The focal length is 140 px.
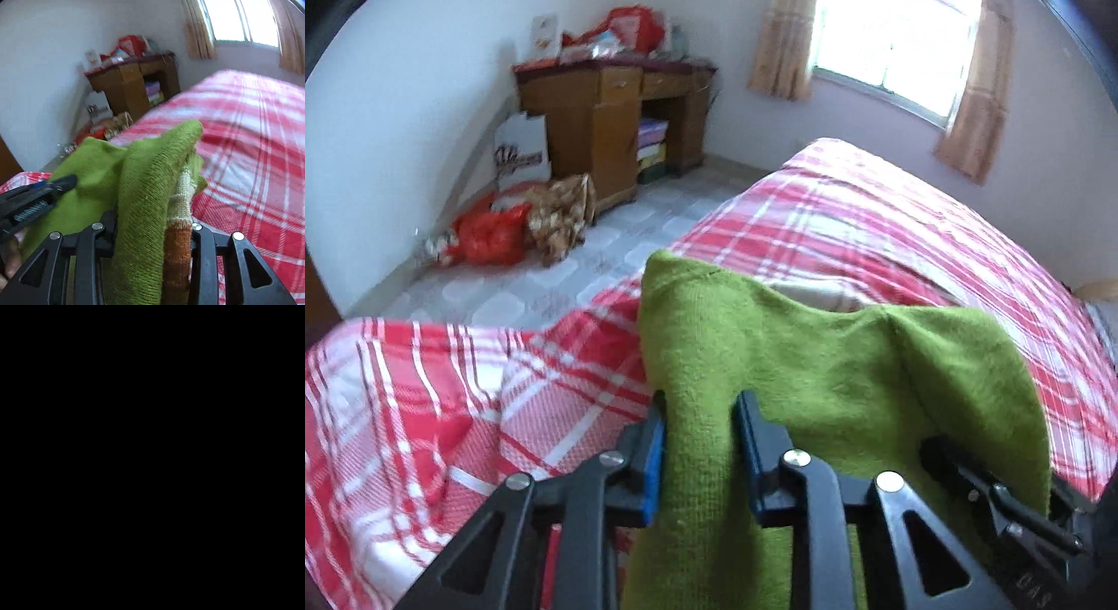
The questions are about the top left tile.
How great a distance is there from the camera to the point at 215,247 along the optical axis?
0.06m

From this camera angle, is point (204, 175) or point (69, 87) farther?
point (69, 87)

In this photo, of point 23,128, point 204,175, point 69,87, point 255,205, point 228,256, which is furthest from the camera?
point 69,87

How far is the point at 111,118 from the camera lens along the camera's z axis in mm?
1468

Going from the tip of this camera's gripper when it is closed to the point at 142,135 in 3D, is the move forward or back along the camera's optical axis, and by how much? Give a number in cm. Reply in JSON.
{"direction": "forward", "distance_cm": 15.7}

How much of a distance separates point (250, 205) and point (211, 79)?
698 mm

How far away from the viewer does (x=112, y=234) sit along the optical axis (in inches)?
2.77

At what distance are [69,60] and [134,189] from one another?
1762 millimetres

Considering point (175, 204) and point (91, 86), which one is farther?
point (91, 86)

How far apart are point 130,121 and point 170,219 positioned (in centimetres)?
138.3

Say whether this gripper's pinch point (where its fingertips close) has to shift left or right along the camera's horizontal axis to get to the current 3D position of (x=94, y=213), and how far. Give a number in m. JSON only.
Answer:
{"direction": "left", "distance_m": 0.048}

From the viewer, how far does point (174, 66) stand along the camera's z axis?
1.76 metres

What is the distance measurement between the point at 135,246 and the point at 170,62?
6.827 ft

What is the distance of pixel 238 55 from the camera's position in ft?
4.08

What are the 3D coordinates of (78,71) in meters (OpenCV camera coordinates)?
(-0.823, -0.952, 1.304)

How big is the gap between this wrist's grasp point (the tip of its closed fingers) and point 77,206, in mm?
72

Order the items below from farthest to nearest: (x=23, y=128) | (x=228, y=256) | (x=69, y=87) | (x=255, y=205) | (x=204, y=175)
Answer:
(x=69, y=87), (x=23, y=128), (x=204, y=175), (x=255, y=205), (x=228, y=256)

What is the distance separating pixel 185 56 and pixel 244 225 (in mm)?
2137

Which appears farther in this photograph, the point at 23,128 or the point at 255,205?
the point at 23,128

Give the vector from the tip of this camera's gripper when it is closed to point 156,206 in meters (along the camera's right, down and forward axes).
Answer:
(0.008, -0.016, -0.053)

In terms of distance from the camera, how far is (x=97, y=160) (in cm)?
18.6

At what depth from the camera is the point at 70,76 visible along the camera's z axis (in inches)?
49.05

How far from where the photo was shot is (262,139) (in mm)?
192

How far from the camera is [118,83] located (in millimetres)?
1257

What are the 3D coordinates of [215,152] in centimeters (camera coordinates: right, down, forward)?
(9.0, -0.1, 19.3)

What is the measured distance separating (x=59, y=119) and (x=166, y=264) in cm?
165.1

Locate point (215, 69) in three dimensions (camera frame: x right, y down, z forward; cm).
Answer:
(83.5, -110.7, 154.9)
